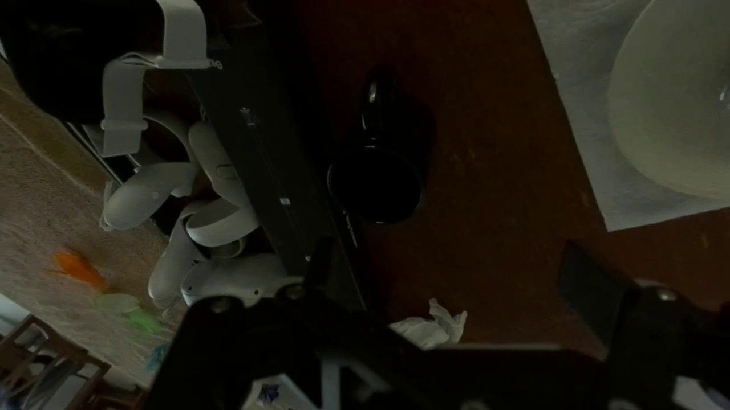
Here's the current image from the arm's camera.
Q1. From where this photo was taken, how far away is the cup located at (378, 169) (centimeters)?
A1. Approximately 37 cm.

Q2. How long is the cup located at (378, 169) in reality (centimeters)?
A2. About 12 cm.

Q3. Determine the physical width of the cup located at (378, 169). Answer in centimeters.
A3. It's about 7 cm across.

